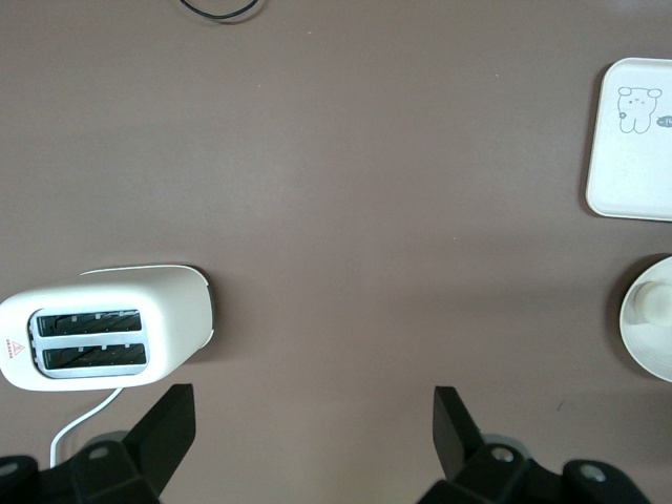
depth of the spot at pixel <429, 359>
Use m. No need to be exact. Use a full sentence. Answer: Measured from the camera, the spot at pixel <429, 359> is 0.63 m away.
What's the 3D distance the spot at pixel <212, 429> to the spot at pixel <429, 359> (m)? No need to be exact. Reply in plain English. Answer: Straight-line distance, the spot at pixel <212, 429> to the spot at pixel <429, 359>: 0.37 m.
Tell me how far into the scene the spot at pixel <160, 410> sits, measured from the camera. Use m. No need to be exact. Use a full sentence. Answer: The spot at pixel <160, 410> lies at roughly 0.13 m from the camera.
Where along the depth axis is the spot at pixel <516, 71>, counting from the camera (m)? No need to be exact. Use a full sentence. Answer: The spot at pixel <516, 71> is at a depth of 0.58 m.
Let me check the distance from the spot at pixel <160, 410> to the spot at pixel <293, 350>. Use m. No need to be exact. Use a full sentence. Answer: The Euclidean distance from the spot at pixel <160, 410> to the spot at pixel <293, 350> measures 0.52 m.
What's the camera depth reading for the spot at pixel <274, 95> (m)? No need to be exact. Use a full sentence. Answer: The range from the camera to the spot at pixel <274, 95> is 0.60 m.
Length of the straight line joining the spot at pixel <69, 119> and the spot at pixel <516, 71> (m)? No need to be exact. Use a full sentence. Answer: The direct distance between the spot at pixel <69, 119> and the spot at pixel <516, 71> works out to 0.67 m.
